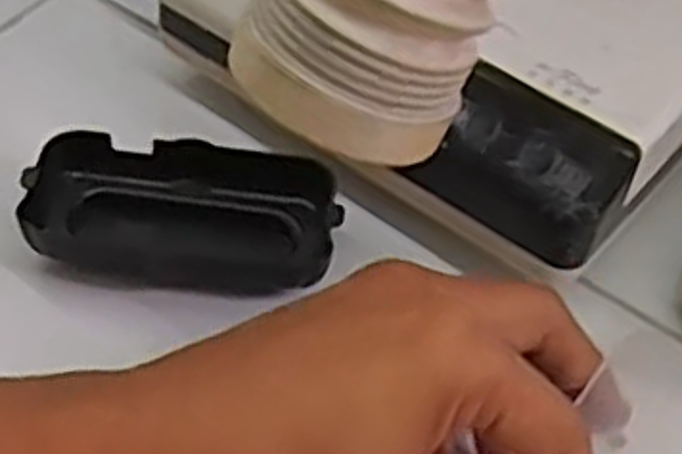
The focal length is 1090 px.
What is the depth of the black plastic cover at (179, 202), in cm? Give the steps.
Endpoints: (20, 185), (342, 221)
Real size ≈ 11.8 cm
Apparent size = √((342 − 20)² + (221 − 185)²) = 324 px
Depth = focal length × real size ÷ apparent size = 1090 × 11.8 ÷ 324 = 39.7 cm
